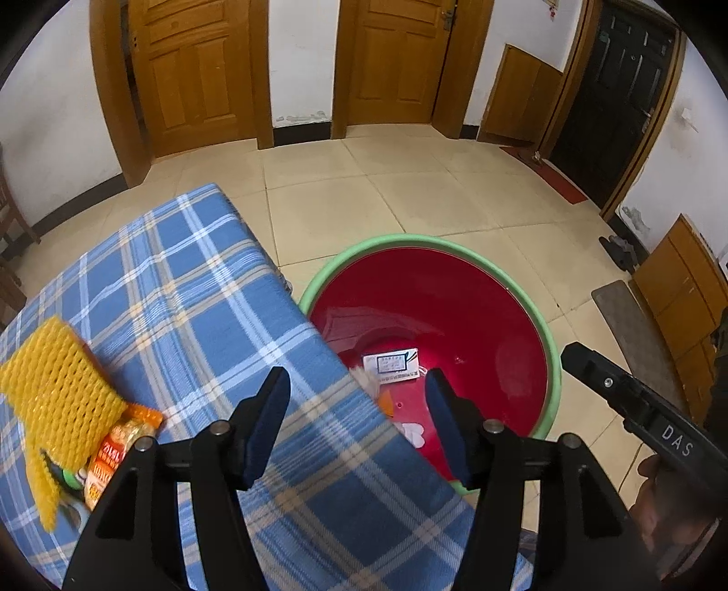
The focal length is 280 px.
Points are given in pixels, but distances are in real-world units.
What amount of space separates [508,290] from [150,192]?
171.0cm

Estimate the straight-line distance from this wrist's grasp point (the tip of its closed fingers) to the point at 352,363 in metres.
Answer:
0.292

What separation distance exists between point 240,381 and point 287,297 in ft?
0.234

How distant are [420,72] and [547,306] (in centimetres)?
175.4

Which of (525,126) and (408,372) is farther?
(525,126)

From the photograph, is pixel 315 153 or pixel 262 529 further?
pixel 315 153

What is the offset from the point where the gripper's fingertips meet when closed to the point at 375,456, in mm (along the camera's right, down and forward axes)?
(9, 56, 14)

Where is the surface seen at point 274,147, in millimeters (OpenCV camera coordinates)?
(-511, -906, 1423)

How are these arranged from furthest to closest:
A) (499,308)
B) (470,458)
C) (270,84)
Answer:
(270,84) > (499,308) > (470,458)

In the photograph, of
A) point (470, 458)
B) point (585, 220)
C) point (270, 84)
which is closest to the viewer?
point (470, 458)

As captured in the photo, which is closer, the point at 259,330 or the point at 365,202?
the point at 259,330

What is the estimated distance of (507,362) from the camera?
11.24 inches

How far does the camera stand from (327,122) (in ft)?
4.652

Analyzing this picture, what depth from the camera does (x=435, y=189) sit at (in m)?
1.279

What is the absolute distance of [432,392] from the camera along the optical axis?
10.4 centimetres

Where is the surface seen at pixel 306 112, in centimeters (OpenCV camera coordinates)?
(-30.9, -108.4, 132.7)

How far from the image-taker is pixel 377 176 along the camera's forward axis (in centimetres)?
129.1

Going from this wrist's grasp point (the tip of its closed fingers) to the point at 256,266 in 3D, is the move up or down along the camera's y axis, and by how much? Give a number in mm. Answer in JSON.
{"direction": "up", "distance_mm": 63}

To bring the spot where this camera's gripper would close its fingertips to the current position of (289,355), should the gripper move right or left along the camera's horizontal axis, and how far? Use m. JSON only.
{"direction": "left", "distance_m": 0.047}

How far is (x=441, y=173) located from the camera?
1385 millimetres

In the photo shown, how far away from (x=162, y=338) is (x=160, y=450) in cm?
14.2

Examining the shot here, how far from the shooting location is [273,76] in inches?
41.82

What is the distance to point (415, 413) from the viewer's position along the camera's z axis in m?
0.410

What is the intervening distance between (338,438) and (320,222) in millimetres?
1002

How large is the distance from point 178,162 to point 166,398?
71.58 inches

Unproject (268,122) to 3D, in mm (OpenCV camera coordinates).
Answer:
(-523, -1009, 1290)

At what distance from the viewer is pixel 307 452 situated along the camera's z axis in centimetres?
14.3
